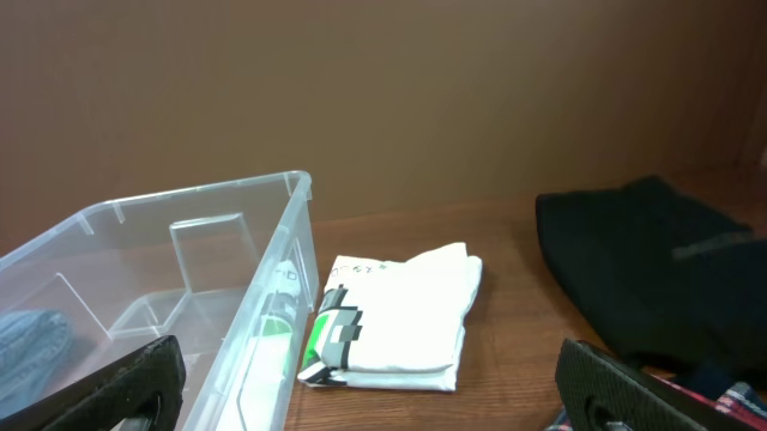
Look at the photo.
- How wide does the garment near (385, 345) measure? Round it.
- 13 cm
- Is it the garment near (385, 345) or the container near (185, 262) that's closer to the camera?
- the garment
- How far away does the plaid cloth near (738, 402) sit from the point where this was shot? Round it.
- 22 cm
